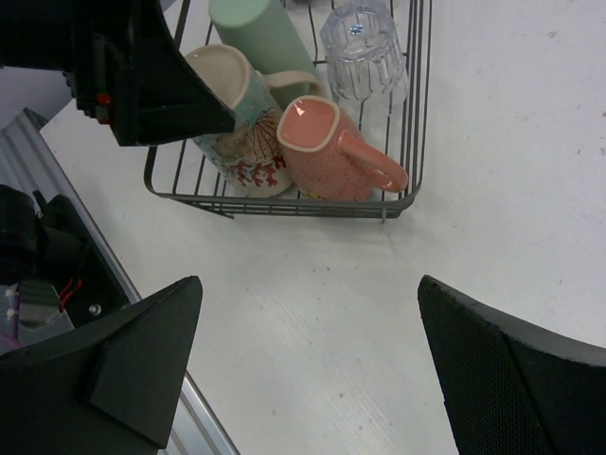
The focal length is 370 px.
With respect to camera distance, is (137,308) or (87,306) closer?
(137,308)

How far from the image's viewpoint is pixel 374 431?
1.108 feet

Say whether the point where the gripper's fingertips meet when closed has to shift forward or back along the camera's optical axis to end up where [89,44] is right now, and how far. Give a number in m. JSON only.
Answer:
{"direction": "forward", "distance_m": 0.059}

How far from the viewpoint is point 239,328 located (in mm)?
399

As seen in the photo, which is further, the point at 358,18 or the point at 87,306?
the point at 87,306

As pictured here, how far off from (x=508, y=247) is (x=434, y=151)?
123 millimetres

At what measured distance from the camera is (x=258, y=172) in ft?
1.15

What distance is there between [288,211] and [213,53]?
0.17 meters

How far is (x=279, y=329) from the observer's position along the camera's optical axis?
38.7cm

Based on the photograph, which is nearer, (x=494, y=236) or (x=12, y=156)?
(x=494, y=236)

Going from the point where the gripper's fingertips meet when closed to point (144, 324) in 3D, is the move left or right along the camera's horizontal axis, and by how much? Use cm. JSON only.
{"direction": "left", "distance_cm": 4.3}

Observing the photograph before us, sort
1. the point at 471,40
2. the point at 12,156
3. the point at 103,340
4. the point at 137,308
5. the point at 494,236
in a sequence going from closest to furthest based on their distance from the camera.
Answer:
the point at 103,340 → the point at 137,308 → the point at 494,236 → the point at 471,40 → the point at 12,156

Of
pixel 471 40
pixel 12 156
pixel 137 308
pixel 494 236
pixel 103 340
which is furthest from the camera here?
pixel 12 156

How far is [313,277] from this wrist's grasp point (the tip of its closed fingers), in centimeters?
24.5

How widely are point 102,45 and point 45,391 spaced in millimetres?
212

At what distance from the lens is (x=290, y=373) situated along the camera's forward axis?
372 millimetres

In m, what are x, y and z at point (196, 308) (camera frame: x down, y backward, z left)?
(0.029, -0.145, 0.045)

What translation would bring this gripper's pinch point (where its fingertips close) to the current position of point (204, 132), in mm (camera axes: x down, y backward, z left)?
(-90, -115, 74)

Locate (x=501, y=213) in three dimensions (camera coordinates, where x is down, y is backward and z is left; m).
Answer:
(-0.019, -0.358, -0.185)

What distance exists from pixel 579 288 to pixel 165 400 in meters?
0.35

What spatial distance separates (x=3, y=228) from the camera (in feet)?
1.14

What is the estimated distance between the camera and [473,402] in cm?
9.9

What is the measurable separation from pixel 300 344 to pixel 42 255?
30.1cm

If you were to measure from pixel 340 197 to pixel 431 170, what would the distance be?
11.2 centimetres

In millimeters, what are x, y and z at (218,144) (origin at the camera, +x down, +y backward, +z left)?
(-72, -303, 75)

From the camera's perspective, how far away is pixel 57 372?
2.61 inches

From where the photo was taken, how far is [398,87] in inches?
14.45
